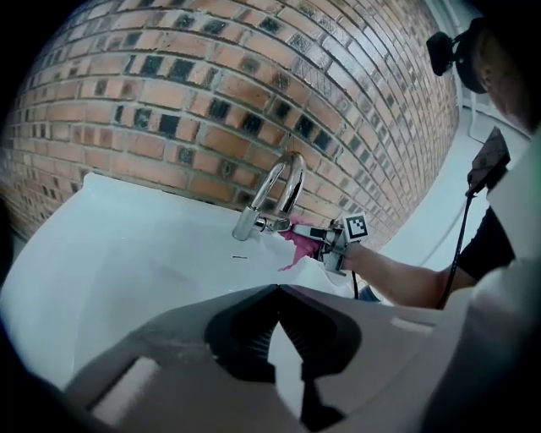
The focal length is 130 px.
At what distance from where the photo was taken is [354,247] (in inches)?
10.68

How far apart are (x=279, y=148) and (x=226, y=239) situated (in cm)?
27.9

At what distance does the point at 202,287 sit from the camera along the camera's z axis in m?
0.25

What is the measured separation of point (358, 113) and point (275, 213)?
16.35 inches

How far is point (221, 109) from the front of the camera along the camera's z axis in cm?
21.3

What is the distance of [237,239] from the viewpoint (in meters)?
0.35

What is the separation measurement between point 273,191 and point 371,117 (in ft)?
1.34

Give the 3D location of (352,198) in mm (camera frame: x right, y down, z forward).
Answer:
(333, -88, 479)

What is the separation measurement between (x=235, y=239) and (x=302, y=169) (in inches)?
10.46

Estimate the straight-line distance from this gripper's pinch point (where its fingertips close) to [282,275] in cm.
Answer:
28.1

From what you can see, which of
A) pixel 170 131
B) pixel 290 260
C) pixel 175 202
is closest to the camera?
pixel 170 131

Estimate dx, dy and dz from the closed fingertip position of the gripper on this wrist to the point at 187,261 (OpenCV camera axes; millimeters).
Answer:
(-208, 46, 147)

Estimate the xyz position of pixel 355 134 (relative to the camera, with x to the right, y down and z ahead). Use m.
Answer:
(0.255, -0.262, 0.313)

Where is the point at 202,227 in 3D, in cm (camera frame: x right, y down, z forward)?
(-18.9, 2.1, 31.5)

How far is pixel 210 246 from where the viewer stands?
0.30 meters

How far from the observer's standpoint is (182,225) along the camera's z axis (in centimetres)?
28.6

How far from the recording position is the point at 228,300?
71mm

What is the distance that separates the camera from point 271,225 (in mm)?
348

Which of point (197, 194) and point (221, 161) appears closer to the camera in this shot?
point (221, 161)

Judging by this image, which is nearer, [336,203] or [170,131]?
[170,131]

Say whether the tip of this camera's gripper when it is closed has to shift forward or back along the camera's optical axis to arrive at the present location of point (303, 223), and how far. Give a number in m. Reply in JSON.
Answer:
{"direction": "forward", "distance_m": 0.208}

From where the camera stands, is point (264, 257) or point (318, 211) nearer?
point (264, 257)

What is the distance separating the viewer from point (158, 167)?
0.789ft

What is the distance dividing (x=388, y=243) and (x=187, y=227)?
1.48 m

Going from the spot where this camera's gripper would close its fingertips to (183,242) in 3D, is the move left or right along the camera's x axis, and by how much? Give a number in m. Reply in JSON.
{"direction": "left", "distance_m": 0.225}

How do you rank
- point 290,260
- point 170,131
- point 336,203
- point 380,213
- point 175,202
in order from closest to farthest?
point 170,131
point 175,202
point 290,260
point 336,203
point 380,213

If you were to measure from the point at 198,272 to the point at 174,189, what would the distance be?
224 mm
